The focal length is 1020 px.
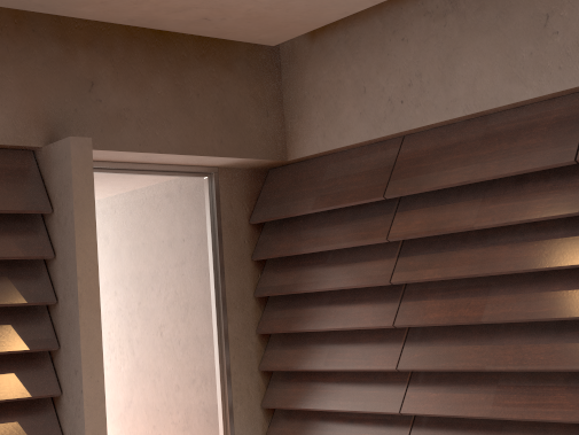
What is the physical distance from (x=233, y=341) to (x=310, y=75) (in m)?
1.38

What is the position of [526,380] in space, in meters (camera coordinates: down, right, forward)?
(0.64, 0.93, 4.03)

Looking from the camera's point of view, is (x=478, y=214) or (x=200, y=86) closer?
(x=478, y=214)

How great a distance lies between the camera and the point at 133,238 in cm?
486

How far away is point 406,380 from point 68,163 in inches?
68.8

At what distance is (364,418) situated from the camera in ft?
15.5

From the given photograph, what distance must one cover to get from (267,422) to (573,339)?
74.5 inches

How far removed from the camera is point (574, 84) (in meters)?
3.89

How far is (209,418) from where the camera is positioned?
502cm

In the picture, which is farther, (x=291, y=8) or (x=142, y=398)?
(x=142, y=398)

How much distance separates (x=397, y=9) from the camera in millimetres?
4591

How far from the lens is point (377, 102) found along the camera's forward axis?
4.68 metres

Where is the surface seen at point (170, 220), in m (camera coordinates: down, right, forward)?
(0.02, -0.59, 5.01)

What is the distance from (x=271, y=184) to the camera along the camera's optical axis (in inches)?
209

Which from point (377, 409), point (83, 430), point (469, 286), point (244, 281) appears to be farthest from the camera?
point (244, 281)

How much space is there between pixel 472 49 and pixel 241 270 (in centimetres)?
168

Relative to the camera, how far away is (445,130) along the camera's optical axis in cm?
446

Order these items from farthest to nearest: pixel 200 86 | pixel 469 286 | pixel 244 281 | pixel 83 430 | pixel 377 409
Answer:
pixel 244 281 > pixel 200 86 > pixel 377 409 > pixel 469 286 > pixel 83 430

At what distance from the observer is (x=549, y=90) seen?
397 centimetres

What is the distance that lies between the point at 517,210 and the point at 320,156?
134 centimetres

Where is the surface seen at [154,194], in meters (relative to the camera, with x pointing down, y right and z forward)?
(-0.11, -0.66, 4.97)

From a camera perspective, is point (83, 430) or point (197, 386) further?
point (197, 386)

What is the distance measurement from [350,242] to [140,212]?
1031mm
